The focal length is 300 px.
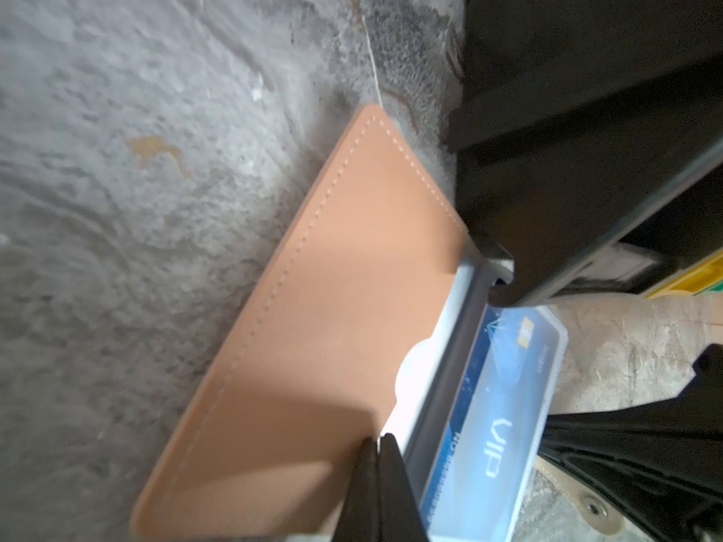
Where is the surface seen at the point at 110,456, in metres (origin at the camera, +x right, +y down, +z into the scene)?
(-0.053, 0.037, 0.066)

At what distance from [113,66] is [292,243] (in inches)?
1.87

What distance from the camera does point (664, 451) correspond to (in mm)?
112

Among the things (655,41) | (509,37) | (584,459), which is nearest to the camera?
(655,41)

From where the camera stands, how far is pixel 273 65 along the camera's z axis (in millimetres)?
82

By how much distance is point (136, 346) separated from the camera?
0.222ft

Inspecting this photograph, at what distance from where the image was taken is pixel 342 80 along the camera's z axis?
92mm

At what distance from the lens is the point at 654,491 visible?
12.8cm

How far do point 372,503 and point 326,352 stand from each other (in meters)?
0.035

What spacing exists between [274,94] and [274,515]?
4.04 inches

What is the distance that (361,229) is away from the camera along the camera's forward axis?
0.287 ft

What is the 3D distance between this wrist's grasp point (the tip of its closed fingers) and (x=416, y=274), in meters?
0.054

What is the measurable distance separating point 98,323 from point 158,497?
0.122ft

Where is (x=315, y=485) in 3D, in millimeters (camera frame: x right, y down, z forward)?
(-13, 56, 84)

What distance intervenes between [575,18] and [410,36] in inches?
1.93

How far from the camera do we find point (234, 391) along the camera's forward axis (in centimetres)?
7.2

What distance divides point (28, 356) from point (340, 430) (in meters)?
0.069

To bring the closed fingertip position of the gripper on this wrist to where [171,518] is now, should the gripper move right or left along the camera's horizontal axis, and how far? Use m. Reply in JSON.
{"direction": "left", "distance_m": 0.046}

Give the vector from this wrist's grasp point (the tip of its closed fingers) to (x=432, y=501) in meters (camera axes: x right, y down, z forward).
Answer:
(0.019, 0.018, 0.004)

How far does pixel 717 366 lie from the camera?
130mm

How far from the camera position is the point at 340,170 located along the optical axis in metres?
0.084

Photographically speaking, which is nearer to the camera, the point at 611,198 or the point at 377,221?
the point at 611,198

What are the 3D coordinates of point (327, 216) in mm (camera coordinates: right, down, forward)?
(-9, -14, 83)

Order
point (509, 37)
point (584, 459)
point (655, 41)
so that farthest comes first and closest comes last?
point (584, 459)
point (509, 37)
point (655, 41)

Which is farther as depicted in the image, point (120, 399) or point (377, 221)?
point (377, 221)

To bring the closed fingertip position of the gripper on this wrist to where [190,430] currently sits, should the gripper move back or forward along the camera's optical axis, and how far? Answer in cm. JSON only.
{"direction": "back", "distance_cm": 2.4}

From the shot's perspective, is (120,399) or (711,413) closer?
(120,399)
